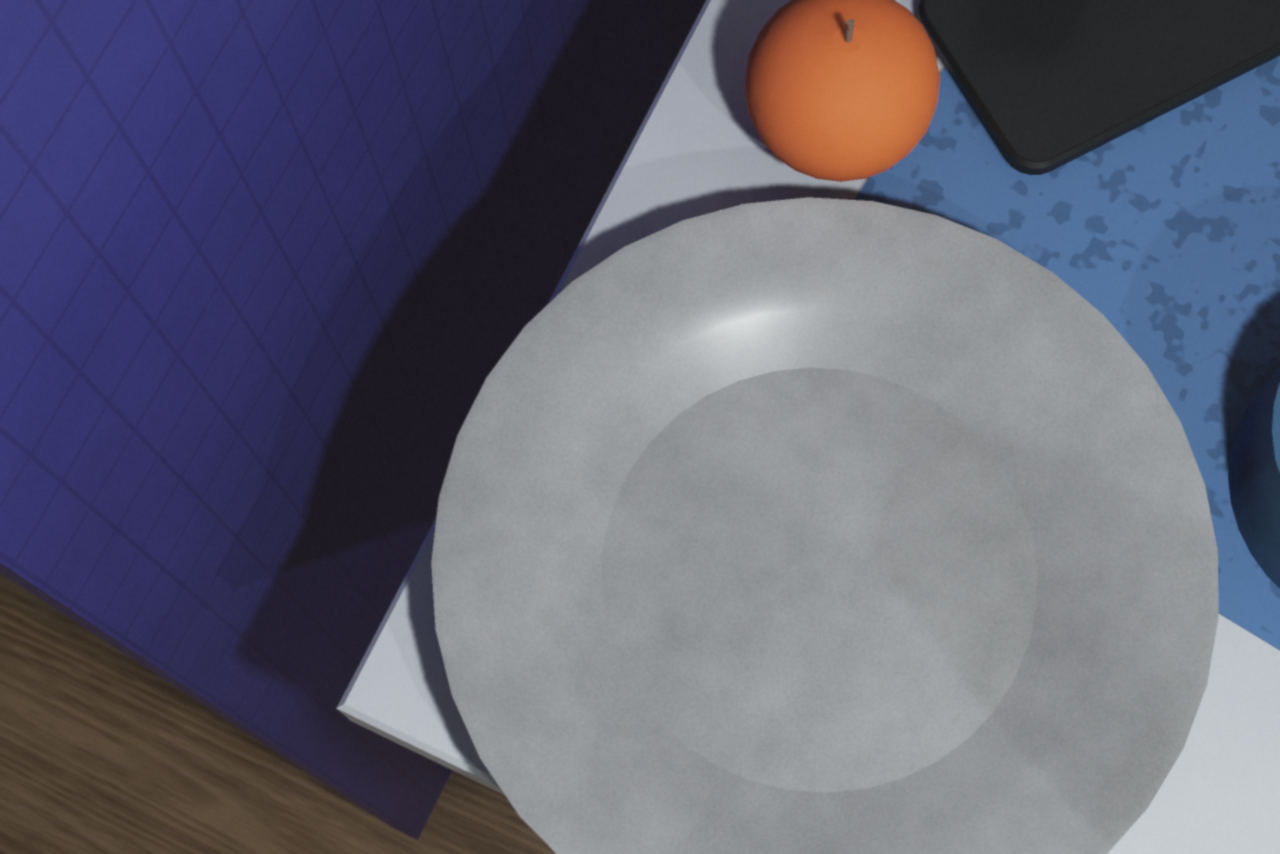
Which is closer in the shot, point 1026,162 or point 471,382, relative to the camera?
point 1026,162

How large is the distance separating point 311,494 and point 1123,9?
0.344 metres

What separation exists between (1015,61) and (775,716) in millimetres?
232

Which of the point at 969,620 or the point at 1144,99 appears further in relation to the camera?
the point at 1144,99

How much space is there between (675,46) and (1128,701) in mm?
524

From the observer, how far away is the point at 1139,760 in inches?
21.35

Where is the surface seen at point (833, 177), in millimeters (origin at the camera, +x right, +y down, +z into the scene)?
(62, -79, 600)

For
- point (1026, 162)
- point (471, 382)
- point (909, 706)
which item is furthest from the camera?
point (471, 382)

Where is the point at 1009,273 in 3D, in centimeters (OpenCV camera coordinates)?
(11.5, -4.8, 58.8)

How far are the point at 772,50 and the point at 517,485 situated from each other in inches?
6.15

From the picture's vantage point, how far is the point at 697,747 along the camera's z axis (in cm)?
56.5

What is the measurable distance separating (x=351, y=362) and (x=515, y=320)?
0.210 meters

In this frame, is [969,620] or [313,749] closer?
[969,620]

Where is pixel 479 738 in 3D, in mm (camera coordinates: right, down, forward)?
(-47, 90, 548)

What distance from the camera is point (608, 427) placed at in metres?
0.592

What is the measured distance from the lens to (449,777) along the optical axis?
124.1 cm

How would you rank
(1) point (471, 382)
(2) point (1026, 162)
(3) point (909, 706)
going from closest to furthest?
(3) point (909, 706) → (2) point (1026, 162) → (1) point (471, 382)

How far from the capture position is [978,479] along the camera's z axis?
1.928 ft

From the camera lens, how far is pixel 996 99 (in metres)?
0.623

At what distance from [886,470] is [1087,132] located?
13.3 cm

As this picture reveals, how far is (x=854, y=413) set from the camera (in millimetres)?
596

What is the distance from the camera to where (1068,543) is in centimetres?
57.7

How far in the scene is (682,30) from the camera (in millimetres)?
979
